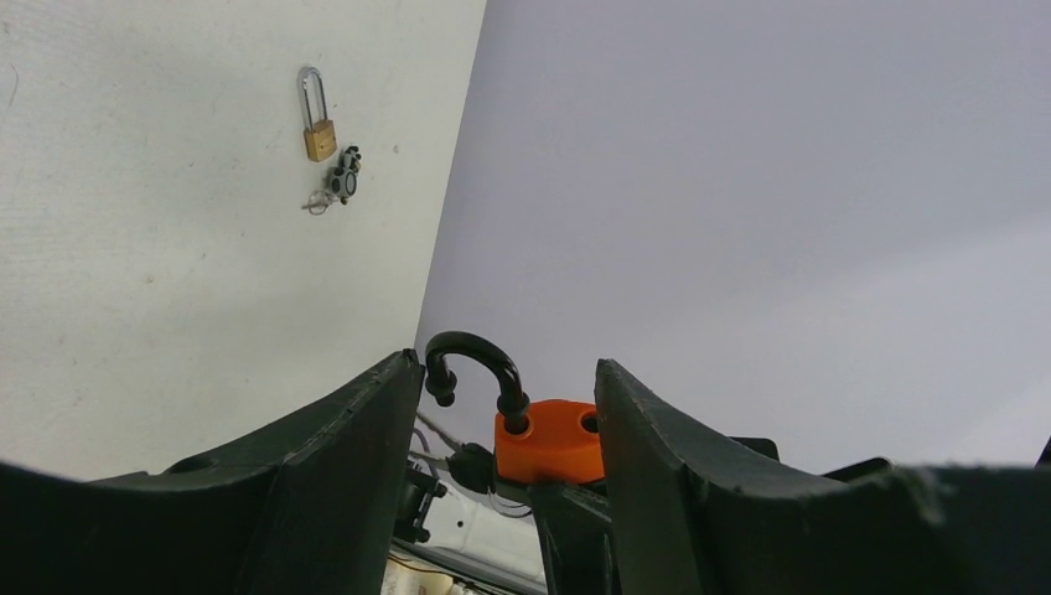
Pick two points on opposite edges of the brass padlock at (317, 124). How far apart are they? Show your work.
Actual size ≈ 7.2 cm
Edge pixels: (311, 67), (322, 160)
Size in pixels = √((322 − 311)² + (160 − 67)²) = 94 px
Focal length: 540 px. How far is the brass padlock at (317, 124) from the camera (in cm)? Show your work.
Distance = focal length × actual size ÷ size in pixels = 540 × 7.2 ÷ 94 = 41.4 cm
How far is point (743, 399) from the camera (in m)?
0.795
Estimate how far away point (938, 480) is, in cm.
3.3
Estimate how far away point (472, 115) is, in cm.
80.5
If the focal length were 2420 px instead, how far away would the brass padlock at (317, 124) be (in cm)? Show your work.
Distance = focal length × actual size ÷ size in pixels = 2420 × 7.2 ÷ 94 = 185.4 cm
